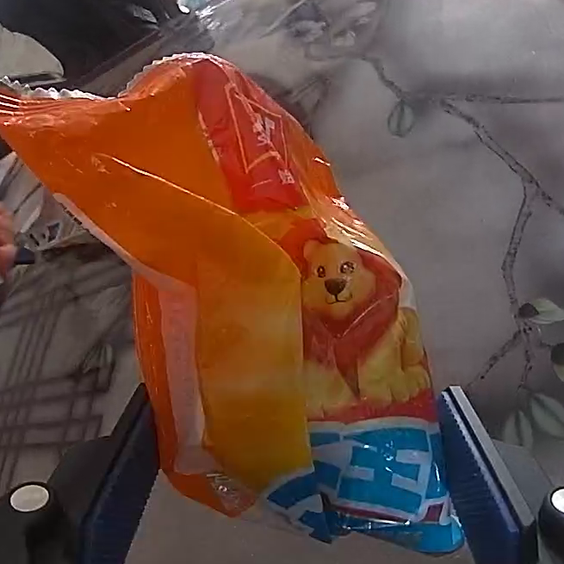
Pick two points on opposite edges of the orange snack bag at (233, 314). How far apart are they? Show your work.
Physical size ≈ 5.2 cm
Edges: (139, 361), (380, 241)
Size in the image = sqrt((380 - 139)^2 + (361 - 241)^2) = 269 px
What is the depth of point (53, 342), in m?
0.329
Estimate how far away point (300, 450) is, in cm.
9.0
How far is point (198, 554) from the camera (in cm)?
18.5
